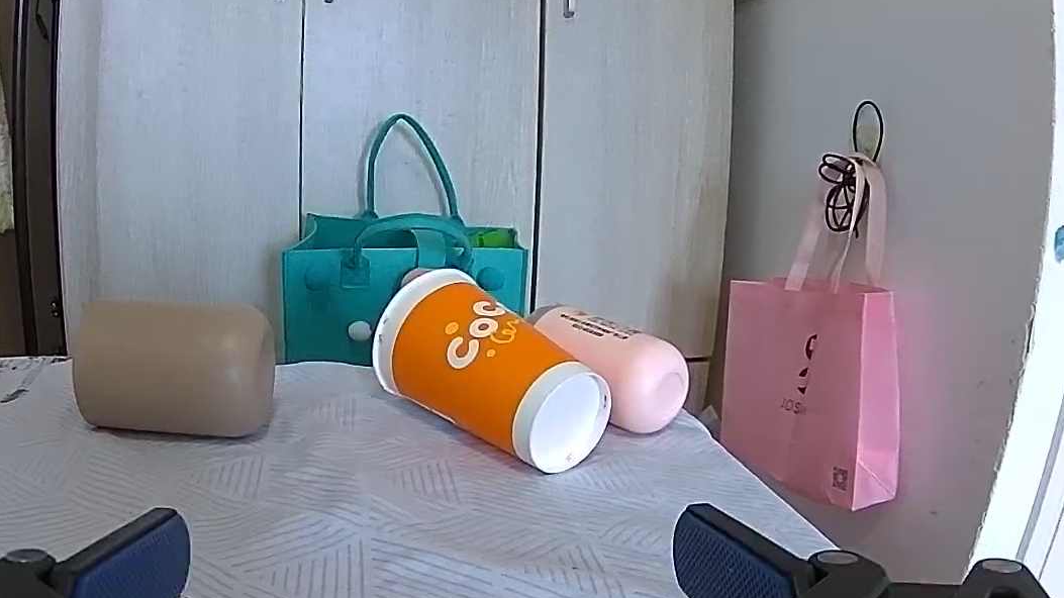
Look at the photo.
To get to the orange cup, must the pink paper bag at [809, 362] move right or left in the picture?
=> Left
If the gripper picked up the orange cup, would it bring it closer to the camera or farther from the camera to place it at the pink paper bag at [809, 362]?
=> Farther
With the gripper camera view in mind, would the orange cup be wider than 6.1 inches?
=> No
